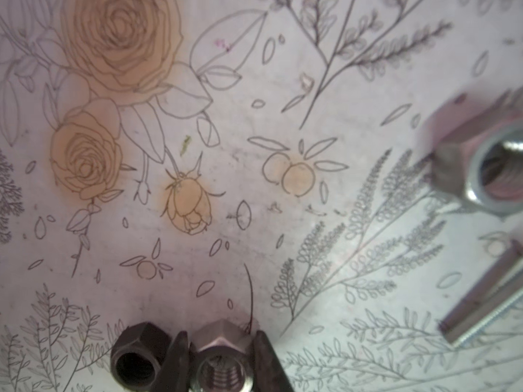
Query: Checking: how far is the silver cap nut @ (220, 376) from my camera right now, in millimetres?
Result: 84 millimetres
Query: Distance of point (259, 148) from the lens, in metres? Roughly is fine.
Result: 0.08 metres
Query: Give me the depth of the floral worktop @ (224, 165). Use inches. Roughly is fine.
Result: 3 inches
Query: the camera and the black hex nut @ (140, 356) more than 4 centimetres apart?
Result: Yes
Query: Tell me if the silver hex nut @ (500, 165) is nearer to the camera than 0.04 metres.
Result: No
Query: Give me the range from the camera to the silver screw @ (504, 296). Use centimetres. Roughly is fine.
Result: 9 centimetres
